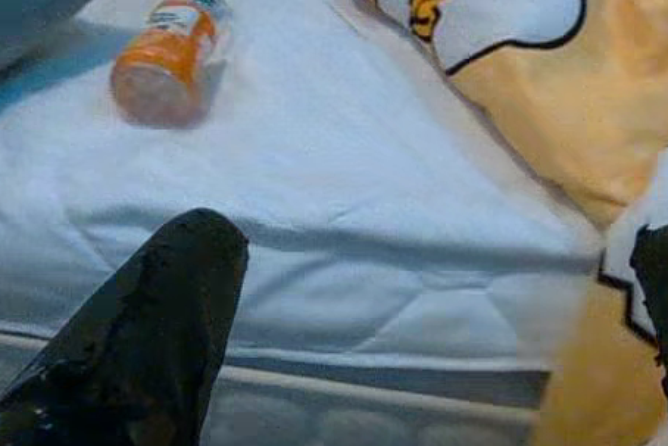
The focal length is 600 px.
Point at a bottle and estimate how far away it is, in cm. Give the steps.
Location: (158, 81)
Edges: (136, 38), (210, 58)
Size in the image = sqrt((210 - 136)**2 + (58 - 38)**2) = 77 px
Actual size ~ 5.5 cm
Depth = focal length * actual size / size in the image = 600 * 5.5 / 77 = 42.9 cm
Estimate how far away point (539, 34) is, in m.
0.404
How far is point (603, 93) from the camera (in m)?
0.381
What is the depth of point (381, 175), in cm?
38.7
